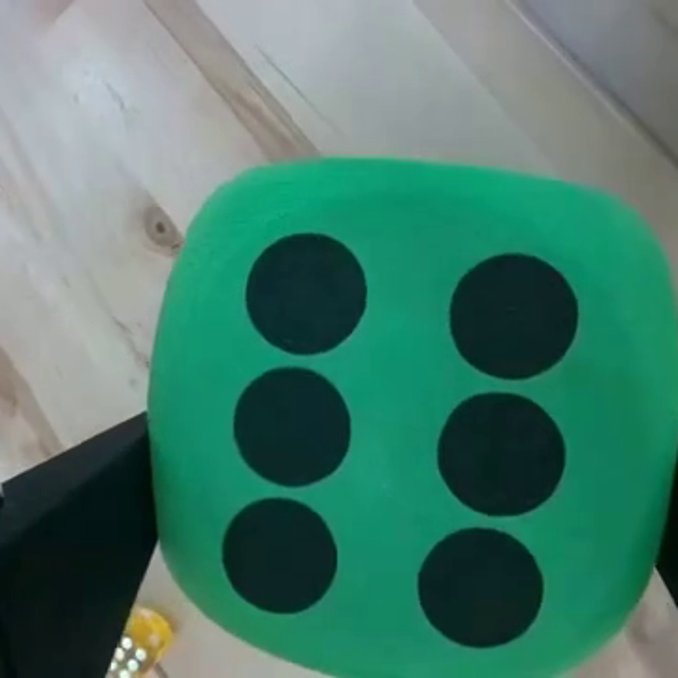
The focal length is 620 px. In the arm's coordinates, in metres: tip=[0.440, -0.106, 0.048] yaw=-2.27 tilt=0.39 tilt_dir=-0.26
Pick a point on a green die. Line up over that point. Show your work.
Green die: pixel (417, 396)
Going straight down, the gripper lands at: (406, 442)
Offset right in the image ≈ 0.004 m
Offset up in the image ≈ 0.011 m
Image right, in the arm's axes = (cos(yaw), sin(yaw)) = (cos(-2.27), sin(-2.27)) = (-0.644, -0.765)
Image up, in the arm's axes = (-sin(yaw), cos(yaw)) = (0.765, -0.644)
Move = offset right · image right + offset up · image up = 0.004 · (-0.644, -0.765) + 0.011 · (0.765, -0.644) = (0.006, -0.010) m
Goal = tip + move = (0.440, -0.106) + (0.006, -0.010) = (0.446, -0.116) m
Length of the move = √(0.006² + (-0.010)²) = 0.012 m
Lined up before moving (within 0.02 m)? 0.012 < 0.02, so yes
